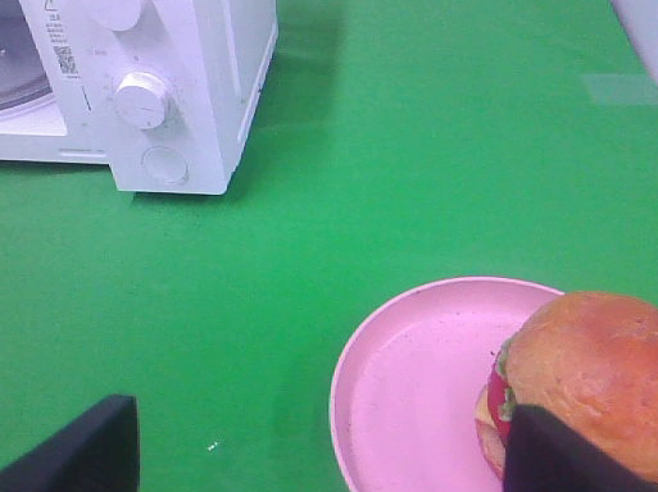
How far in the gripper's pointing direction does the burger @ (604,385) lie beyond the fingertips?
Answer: About 16.4 centimetres, forward only.
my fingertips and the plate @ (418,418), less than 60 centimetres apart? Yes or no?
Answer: Yes.
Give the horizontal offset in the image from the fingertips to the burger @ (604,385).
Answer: Approximately 13.4 centimetres to the right.
